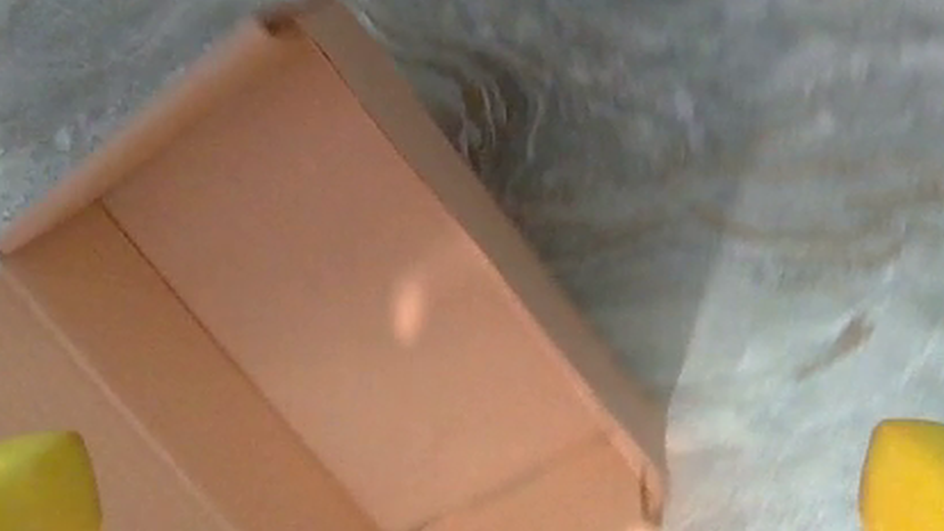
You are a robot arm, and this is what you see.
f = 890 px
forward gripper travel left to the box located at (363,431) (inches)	5.2
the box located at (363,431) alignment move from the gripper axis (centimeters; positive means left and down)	[3.2, 12.0]
